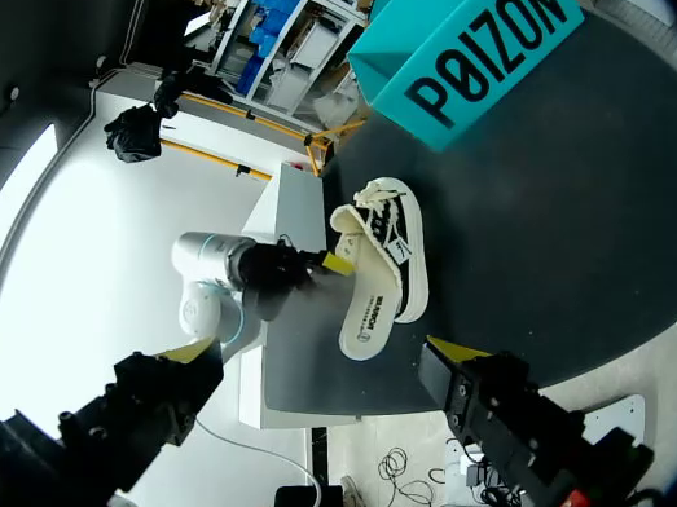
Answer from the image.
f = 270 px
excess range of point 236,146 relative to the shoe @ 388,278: 1863 millimetres.
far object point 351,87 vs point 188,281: Point 351,87.
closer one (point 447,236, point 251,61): Point 447,236.
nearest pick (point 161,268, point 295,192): Point 295,192.
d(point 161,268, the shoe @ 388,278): 1687 millimetres.
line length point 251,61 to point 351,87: 932 millimetres.
